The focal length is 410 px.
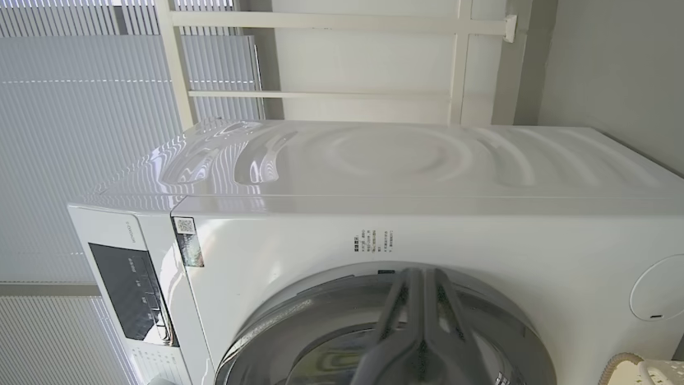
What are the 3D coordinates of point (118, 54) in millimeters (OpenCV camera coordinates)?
(-604, -376, 1227)

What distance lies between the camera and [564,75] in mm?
935

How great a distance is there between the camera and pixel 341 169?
1.820 ft

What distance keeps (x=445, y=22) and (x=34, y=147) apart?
4.130 ft

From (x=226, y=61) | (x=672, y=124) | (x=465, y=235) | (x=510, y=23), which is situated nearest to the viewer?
(x=465, y=235)

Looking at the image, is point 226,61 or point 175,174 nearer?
point 175,174

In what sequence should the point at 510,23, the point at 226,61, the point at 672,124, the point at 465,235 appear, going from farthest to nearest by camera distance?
the point at 226,61, the point at 510,23, the point at 672,124, the point at 465,235

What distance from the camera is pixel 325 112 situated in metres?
1.171

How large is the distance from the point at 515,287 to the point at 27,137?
57.66 inches

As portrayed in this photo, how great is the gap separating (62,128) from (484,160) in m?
1.276

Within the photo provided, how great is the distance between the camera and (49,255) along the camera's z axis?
1.506 metres

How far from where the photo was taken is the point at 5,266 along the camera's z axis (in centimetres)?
154.2

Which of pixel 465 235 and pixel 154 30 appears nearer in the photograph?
pixel 465 235

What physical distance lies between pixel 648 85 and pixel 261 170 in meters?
0.647

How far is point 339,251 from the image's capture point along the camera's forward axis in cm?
46.6

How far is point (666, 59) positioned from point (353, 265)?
593 mm

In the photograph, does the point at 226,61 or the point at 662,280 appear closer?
the point at 662,280

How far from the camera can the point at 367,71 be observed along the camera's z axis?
1.119 m

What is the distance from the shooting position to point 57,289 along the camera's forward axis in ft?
5.153

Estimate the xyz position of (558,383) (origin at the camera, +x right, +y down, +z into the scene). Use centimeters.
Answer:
(31.5, 28.1, 53.7)

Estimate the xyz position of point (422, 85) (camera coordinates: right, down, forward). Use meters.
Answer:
(0.223, -0.295, 1.118)

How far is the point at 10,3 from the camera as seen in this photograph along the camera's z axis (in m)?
1.208

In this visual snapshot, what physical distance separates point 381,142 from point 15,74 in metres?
1.187
